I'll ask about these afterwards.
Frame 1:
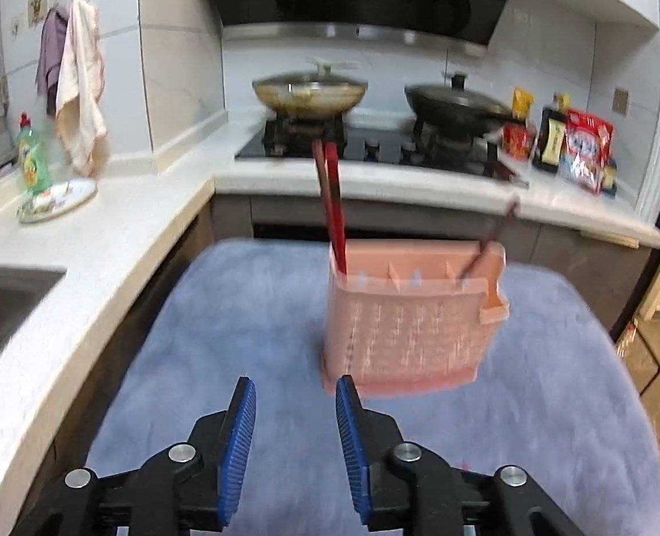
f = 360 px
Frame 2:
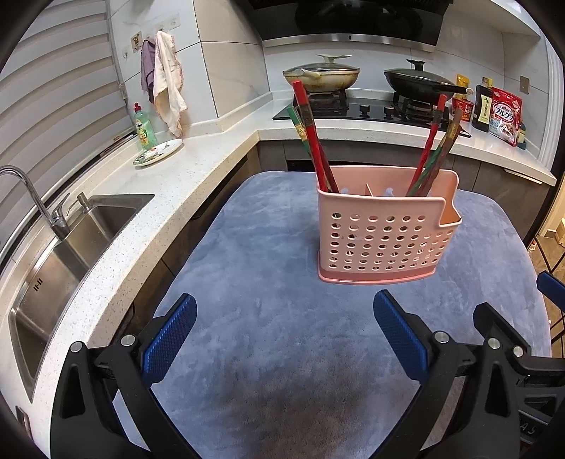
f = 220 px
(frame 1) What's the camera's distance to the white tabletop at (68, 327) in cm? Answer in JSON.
{"value_cm": 32.2}
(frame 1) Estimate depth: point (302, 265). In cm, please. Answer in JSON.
{"value_cm": 55.2}
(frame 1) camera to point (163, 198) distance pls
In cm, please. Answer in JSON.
{"value_cm": 61.6}
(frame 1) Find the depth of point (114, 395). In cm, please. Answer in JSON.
{"value_cm": 34.3}
